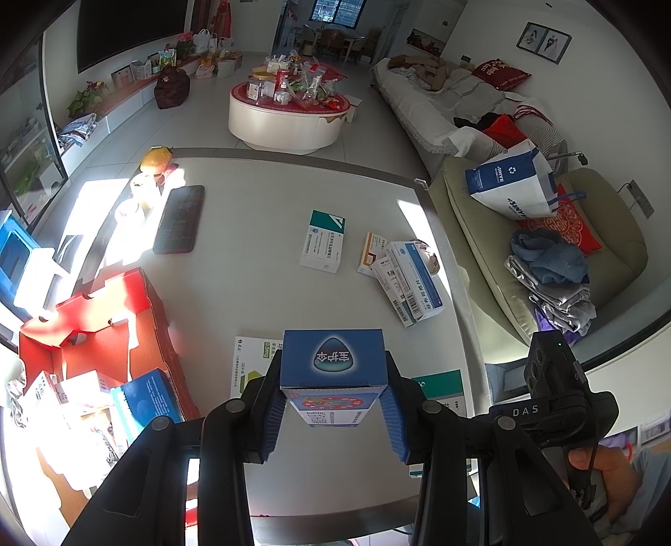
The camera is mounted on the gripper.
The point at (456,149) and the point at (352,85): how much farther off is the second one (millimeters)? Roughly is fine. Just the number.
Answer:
1409
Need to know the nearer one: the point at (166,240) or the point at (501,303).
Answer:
point at (166,240)
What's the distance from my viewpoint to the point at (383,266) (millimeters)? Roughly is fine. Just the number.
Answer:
373
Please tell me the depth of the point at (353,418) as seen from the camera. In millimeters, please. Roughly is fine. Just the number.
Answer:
136
